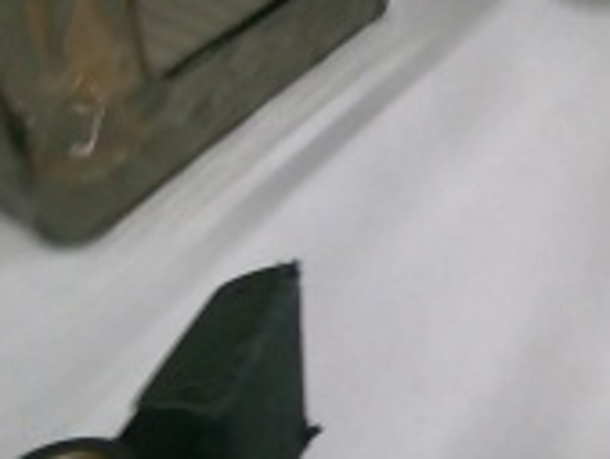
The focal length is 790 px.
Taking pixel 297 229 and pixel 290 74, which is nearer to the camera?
pixel 297 229

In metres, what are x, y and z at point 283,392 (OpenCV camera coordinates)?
(-0.002, 0.018, 0.089)

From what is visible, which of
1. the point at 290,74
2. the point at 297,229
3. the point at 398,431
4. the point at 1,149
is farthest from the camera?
the point at 290,74

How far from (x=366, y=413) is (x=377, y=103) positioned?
0.366ft

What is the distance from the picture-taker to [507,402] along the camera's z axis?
0.573ft

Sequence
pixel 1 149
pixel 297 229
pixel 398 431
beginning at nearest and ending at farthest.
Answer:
pixel 398 431 → pixel 1 149 → pixel 297 229

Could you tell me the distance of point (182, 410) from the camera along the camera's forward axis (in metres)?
0.070

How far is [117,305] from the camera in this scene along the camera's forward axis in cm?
19.7

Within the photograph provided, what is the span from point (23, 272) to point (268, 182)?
67 mm

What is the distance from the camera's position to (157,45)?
19.8 cm

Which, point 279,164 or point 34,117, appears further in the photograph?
point 279,164

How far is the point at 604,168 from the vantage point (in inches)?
9.03

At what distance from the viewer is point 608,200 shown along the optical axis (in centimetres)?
22.0

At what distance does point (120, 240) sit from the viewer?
0.693 feet

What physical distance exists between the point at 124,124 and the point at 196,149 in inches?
1.19

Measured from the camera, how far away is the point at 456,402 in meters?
0.175

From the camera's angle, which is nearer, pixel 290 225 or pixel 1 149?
pixel 1 149

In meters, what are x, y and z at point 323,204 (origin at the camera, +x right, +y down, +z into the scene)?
(0.006, -0.007, 0.219)

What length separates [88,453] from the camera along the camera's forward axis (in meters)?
0.070

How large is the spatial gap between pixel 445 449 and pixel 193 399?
0.359 feet

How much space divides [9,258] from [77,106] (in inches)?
1.84

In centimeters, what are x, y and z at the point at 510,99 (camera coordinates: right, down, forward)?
(6.8, -4.3, 25.2)

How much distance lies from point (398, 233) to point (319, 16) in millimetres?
79
